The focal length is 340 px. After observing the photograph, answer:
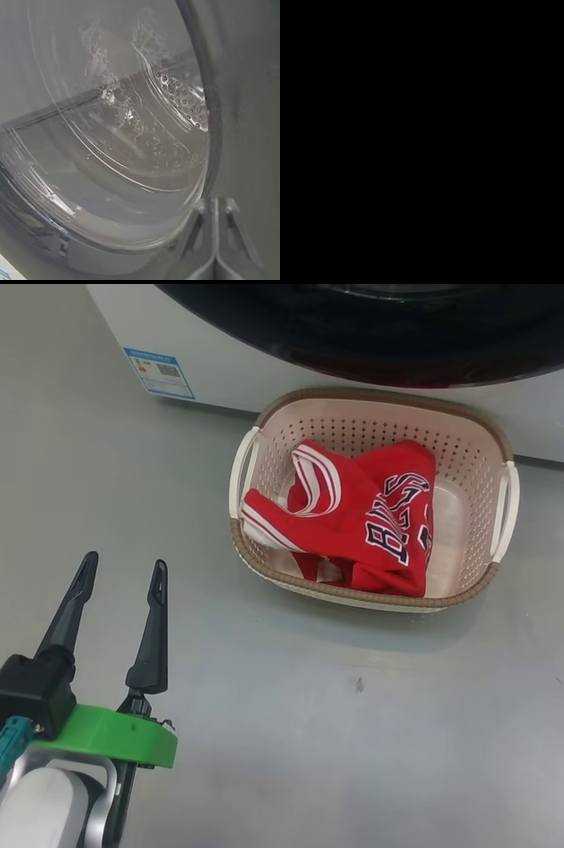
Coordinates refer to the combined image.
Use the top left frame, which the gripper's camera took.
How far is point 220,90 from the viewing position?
0.439 ft

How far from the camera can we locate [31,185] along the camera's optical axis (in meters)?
0.357

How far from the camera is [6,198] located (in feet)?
1.166

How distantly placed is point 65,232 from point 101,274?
5.7cm

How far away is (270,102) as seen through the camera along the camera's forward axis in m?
0.122

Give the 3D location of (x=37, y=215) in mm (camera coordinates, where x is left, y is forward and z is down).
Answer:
(99, 344, 75)

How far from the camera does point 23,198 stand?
1.158ft

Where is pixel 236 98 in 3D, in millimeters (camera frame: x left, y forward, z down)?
(-38, 130, -16)

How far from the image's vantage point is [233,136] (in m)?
0.137

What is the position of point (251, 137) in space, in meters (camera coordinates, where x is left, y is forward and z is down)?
(-0.045, 0.132, -0.001)

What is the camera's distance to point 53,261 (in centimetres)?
32.9

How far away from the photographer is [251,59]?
12.2cm

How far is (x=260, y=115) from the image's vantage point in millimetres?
126
